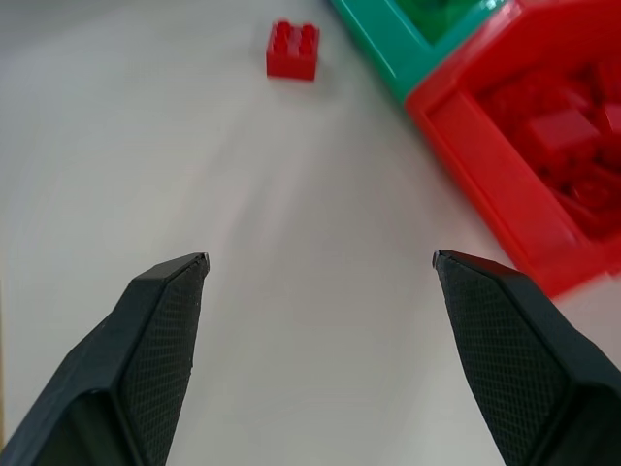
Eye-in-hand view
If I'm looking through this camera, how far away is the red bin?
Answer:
about 18.3 centimeters
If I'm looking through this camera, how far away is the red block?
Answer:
about 24.2 centimeters
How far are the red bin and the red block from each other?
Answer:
about 15.6 centimeters
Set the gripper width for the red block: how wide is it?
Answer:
about 3.2 centimeters
